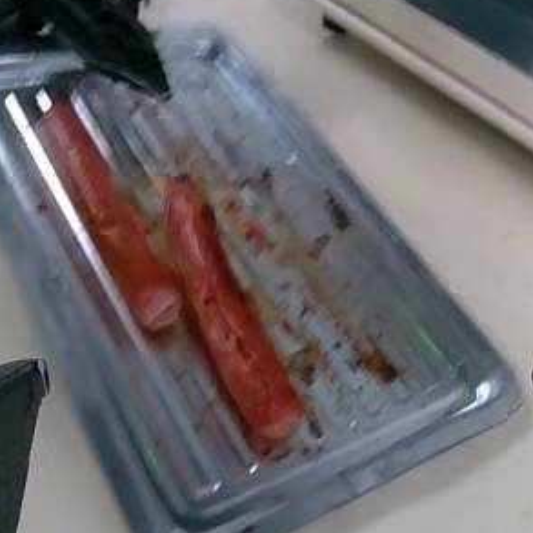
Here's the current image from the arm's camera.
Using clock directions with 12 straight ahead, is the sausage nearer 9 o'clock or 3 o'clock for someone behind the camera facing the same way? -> 9 o'clock
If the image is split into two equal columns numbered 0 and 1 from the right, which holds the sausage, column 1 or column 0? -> column 1
